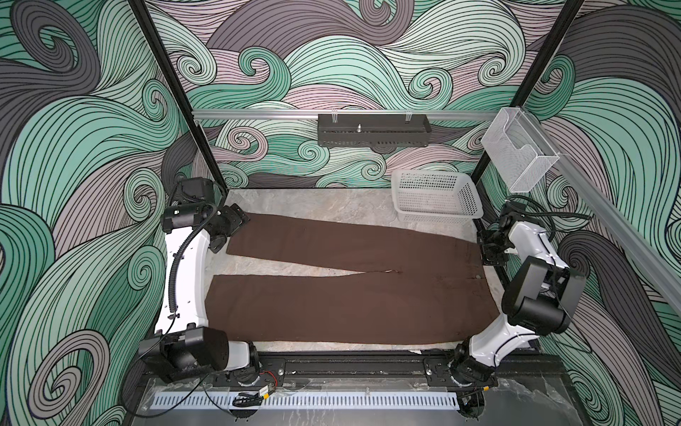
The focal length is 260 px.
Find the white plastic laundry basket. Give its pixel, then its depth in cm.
(419, 197), 121.6 cm
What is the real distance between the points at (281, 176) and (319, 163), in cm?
19.5
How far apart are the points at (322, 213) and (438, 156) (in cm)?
58.9
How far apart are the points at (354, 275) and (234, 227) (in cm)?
48.5
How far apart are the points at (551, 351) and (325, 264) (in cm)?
77.4
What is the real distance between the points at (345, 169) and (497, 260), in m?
0.711
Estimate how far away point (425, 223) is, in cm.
110.8
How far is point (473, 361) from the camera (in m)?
0.640
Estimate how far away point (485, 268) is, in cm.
98.9
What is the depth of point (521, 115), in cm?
90.0
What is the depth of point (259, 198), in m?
1.220
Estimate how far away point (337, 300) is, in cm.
90.6
